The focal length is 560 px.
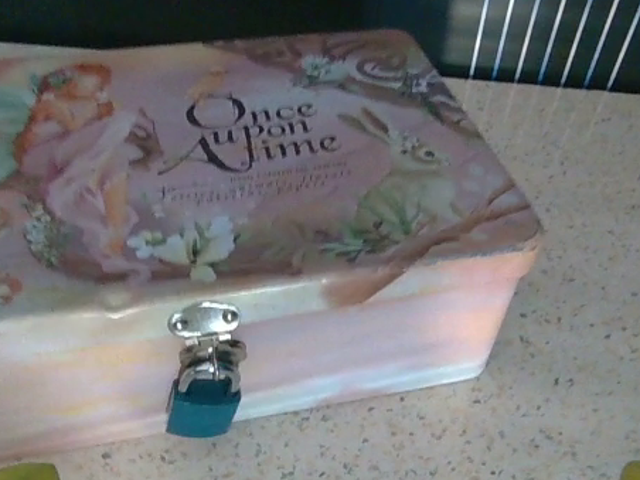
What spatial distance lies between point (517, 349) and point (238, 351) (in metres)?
0.14

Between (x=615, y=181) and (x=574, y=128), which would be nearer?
(x=615, y=181)

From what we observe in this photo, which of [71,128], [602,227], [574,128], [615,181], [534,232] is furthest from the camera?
[574,128]

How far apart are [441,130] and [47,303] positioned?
0.17m

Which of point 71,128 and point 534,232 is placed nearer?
point 534,232

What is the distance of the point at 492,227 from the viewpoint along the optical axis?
196 millimetres

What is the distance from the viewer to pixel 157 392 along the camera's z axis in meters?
0.21

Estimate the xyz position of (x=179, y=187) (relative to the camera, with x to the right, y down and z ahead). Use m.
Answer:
(-0.053, -0.019, 0.212)

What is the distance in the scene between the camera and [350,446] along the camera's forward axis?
22.4 centimetres

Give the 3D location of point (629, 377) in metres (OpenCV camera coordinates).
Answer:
(0.144, 0.064, 0.249)

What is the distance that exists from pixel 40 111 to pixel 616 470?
288mm

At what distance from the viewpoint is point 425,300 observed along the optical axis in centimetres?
19.8

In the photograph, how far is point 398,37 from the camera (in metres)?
0.31

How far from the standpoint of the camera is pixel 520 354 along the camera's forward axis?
0.847ft

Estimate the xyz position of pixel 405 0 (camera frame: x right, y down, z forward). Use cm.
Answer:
(6.6, -18.3, 43.7)

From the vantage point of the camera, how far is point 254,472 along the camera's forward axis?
21.6 centimetres

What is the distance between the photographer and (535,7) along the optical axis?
0.42 meters

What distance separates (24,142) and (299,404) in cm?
15.7

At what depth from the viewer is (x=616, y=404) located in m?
0.24

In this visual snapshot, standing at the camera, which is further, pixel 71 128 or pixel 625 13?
pixel 625 13

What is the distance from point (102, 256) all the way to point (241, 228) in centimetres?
4.7

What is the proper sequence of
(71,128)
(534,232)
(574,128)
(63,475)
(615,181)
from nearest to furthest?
(534,232) < (63,475) < (71,128) < (615,181) < (574,128)

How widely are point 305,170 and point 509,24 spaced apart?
0.980 ft
